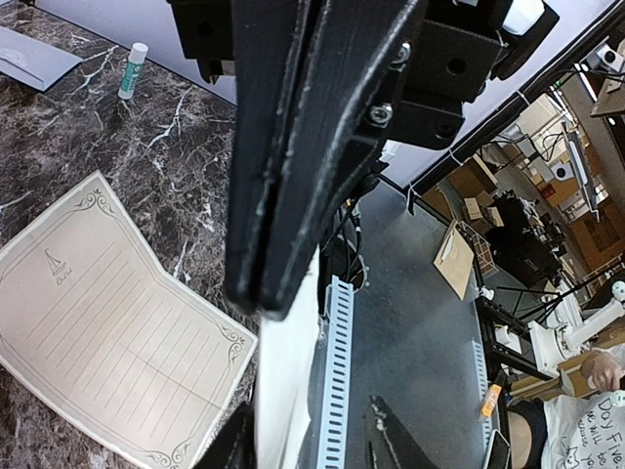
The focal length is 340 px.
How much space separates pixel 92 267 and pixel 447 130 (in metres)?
0.29

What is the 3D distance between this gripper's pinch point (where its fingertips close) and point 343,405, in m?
0.32

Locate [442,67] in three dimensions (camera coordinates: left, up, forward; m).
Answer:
(-0.043, 0.052, 0.088)

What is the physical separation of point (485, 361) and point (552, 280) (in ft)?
12.23

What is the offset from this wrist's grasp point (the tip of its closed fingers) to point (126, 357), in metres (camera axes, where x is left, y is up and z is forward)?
(0.167, -0.058, 0.174)

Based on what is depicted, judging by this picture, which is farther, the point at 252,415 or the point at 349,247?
the point at 349,247

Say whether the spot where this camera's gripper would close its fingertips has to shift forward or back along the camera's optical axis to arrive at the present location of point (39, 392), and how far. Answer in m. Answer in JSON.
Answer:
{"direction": "forward", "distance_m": 0.098}

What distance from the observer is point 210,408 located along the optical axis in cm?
28.6

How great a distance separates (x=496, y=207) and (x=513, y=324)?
3.05 meters

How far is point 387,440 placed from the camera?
0.218ft

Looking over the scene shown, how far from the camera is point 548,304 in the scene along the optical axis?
2.45 metres

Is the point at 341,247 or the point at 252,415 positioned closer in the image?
the point at 252,415

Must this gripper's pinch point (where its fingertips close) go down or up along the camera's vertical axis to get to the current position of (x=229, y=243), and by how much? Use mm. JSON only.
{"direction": "up", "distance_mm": 53}

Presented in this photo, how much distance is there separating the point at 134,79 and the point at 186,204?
0.700 ft

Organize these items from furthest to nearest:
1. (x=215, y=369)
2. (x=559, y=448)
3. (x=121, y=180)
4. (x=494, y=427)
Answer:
(x=559, y=448), (x=494, y=427), (x=121, y=180), (x=215, y=369)

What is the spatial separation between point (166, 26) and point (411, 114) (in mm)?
633

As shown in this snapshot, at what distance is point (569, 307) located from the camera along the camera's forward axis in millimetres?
2246

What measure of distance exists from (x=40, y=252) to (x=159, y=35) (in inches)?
20.53

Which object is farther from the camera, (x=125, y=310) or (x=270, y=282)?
(x=125, y=310)

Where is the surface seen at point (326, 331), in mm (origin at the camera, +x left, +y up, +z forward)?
(-29, -122, 417)

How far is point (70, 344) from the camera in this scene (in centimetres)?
22.6

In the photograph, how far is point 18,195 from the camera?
26.9cm

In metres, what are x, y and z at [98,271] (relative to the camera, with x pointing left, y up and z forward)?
(0.186, -0.032, 0.262)

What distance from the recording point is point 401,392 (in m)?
0.43

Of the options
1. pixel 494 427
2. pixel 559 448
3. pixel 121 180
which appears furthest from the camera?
pixel 559 448

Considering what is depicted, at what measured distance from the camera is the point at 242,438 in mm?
69

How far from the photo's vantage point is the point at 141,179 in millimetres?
380
